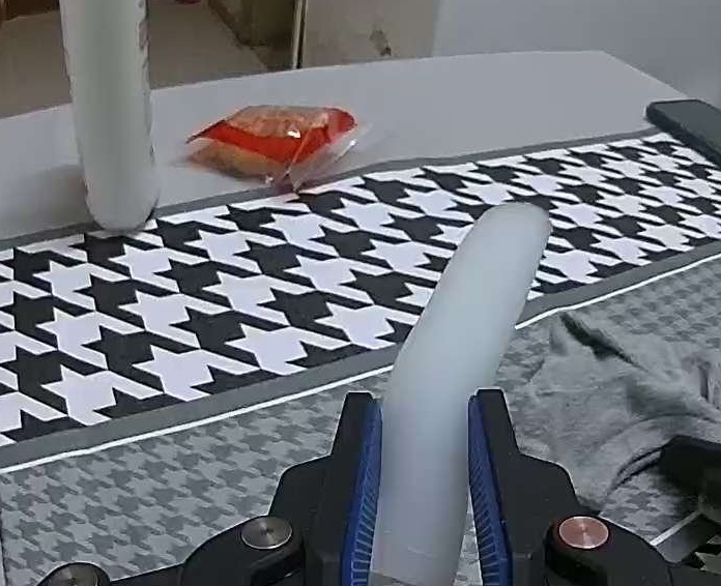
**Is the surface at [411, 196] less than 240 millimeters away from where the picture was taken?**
No.

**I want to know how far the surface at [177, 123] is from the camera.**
372 millimeters.

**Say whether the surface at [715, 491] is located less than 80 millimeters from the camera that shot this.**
No.

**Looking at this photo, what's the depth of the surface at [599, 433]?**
202 millimeters.

